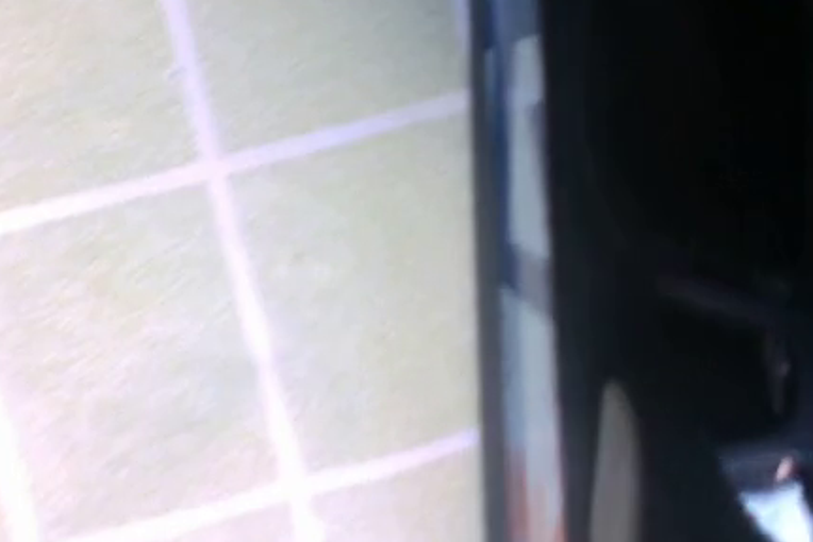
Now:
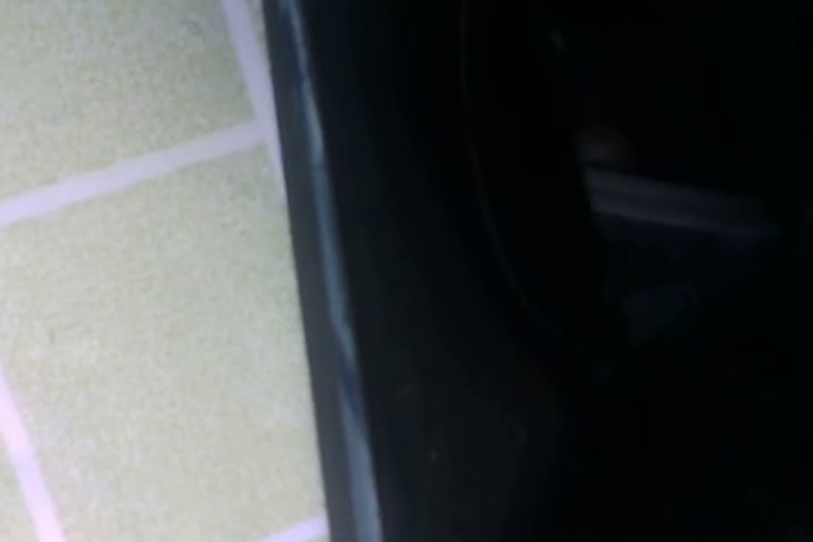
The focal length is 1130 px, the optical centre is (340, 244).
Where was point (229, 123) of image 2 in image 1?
[450, 90]
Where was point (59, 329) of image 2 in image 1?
[302, 253]
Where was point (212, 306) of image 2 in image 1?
[425, 243]
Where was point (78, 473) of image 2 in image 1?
[306, 371]
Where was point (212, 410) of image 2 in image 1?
[418, 328]
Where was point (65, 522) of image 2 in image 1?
[292, 411]
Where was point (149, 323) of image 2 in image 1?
[374, 253]
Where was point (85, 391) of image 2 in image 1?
[318, 305]
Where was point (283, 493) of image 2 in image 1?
[470, 401]
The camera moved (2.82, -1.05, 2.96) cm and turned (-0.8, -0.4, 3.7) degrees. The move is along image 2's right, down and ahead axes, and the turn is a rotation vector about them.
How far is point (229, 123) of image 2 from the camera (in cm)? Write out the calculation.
Same point in image 1: (450, 90)
Lens distortion: small
Without the rotation = (450, 90) rotated by (0.8, 0.4, -3.7) degrees = (447, 67)
Disparity in x = 447 − 229 = 218 px
Pixels from centre = 447 − 340 = 107 px
Depth = (focal length × move right − pixels from centre × move ahead) ÷ disparity = (1130 × 2.82 − 107 × 2.96) ÷ 218 = (3186.6 − 316.72) ÷ 218 = 2869.88 ÷ 218 = 13.2 cm
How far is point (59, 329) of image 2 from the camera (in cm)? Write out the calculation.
Same point in image 1: (302, 253)
Lens distortion: small
Without the rotation = (302, 253) rotated by (0.8, 0.4, -3.7) degrees = (310, 239)
Disparity in x = 310 − 59 = 251 px
Pixels from centre = 310 − 340 = -30 px
Depth = (focal length × move right − pixels from centre × move ahead) ÷ disparity = (1130 × 2.82 − (-30) × 2.96) ÷ 251 = (3186.6 − (-88.8)) ÷ 251 = 3275.4 ÷ 251 = 13.0 cm
